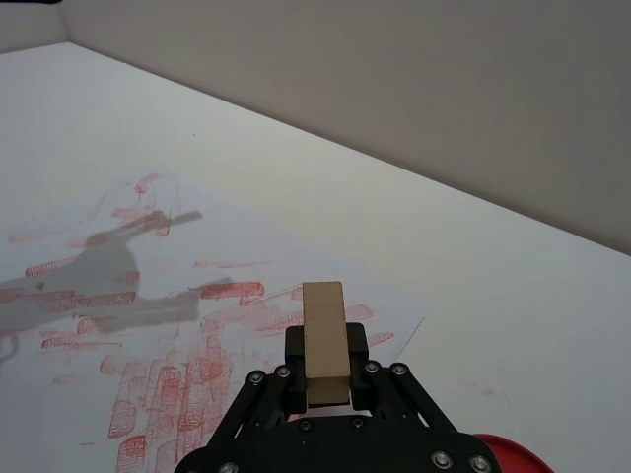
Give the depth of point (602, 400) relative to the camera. 21.6cm
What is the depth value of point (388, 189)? 36.5cm
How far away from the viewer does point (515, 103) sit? 29.9cm
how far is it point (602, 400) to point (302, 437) 20.3cm
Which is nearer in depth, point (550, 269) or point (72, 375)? Point (72, 375)
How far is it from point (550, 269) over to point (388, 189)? 14.8cm
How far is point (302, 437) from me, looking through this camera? 10.5cm
